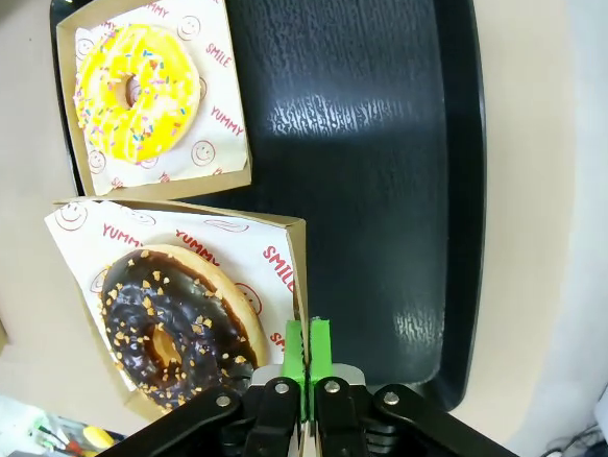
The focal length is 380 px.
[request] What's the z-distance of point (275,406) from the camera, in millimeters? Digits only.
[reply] 94
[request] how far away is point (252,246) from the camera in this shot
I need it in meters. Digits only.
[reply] 0.147
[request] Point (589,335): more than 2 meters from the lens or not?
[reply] no
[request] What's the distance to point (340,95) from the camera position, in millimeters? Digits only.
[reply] 228
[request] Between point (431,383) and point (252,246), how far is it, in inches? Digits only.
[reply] 9.0
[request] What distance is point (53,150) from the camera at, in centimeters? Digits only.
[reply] 27.9
